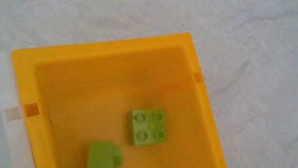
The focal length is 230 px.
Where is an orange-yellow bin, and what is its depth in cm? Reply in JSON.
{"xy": [207, 118], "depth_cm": 16.7}
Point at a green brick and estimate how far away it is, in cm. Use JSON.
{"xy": [148, 126], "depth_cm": 20.7}
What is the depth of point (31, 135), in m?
0.12
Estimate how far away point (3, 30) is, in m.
0.19
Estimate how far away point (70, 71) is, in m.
0.15
